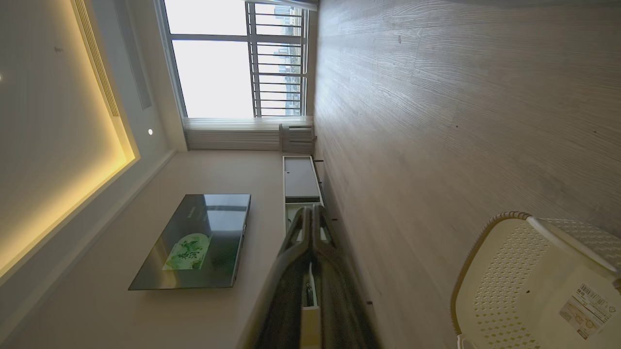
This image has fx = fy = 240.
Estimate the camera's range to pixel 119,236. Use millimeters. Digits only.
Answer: 2280
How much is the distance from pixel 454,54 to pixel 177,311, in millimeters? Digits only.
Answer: 2086
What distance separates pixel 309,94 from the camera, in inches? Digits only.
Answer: 145.8
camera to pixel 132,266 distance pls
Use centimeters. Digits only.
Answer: 196.0
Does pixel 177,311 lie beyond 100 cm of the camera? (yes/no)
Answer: Yes.
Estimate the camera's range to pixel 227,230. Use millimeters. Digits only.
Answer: 2186
